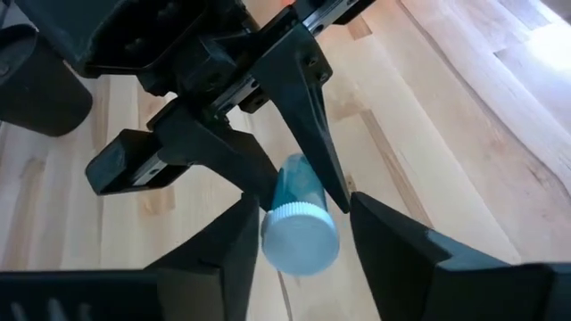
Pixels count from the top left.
Guess how far the white cap seen at (300, 240) is from the lens. Give it in centimetres. Round it. Just the number. -> 10
